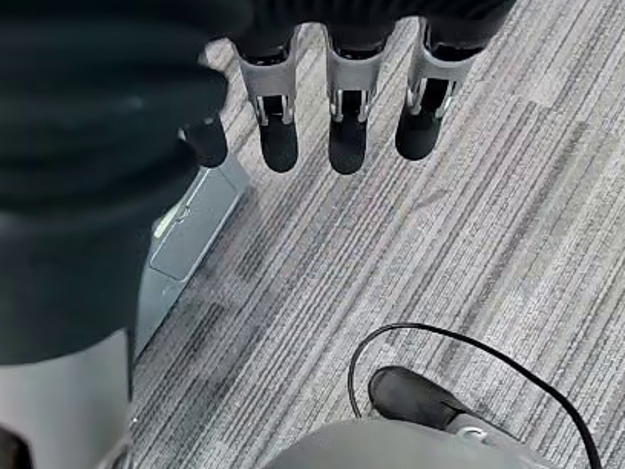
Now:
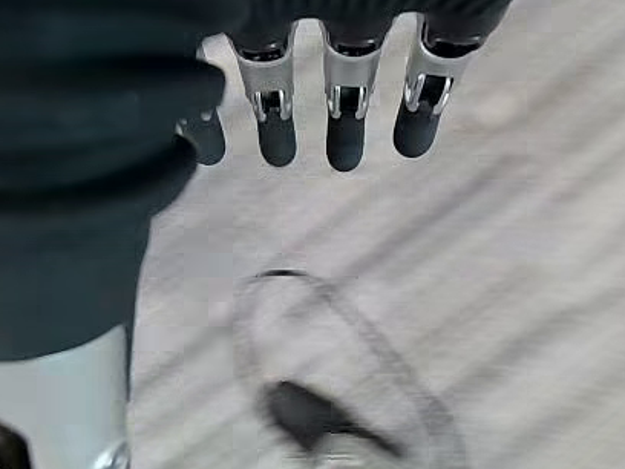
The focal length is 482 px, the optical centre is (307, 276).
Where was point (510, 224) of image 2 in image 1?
out of view
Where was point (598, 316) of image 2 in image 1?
out of view
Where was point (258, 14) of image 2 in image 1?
on the gripper
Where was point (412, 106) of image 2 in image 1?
on the gripper
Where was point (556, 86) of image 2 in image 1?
[616, 64]
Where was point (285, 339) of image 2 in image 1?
[473, 390]
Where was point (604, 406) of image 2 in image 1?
out of view
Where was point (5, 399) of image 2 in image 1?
on the gripper
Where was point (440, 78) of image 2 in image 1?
on the gripper
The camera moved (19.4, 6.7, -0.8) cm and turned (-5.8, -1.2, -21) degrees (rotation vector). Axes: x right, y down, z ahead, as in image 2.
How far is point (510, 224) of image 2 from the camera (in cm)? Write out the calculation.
Same point in image 1: out of view, so can't triangulate
Depth ≈ 61.2 cm
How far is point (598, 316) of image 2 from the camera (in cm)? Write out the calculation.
Same point in image 1: out of view, so can't triangulate
Depth ≈ 58.7 cm
